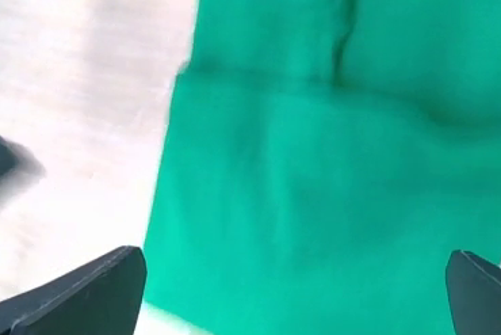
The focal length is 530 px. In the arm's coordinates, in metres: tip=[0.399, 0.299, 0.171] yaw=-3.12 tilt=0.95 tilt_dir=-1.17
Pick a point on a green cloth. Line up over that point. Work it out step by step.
Green cloth: at (385, 16)
Where the gripper would land: (425, 229)
Error right in the image ~ -0.021 m
Error up in the image ~ 0.113 m
Image right, in the arm's axes = (cos(yaw), sin(yaw)) = (cos(-3.12), sin(-3.12)) = (-1.000, -0.022)
Image up, in the arm's axes = (-sin(yaw), cos(yaw)) = (0.022, -1.000)
Move = error right * image right + error up * image up = -0.021 * (-1.000, -0.022) + 0.113 * (0.022, -1.000) = (0.023, -0.113) m
New position = tip + move = (0.399, 0.299) + (0.023, -0.113) = (0.422, 0.186) m
Length of the move = sqrt(0.023**2 + (-0.113)**2) = 0.115 m
Lined up before the move (within 0.02 m)? 0.115 >= 0.02, so no
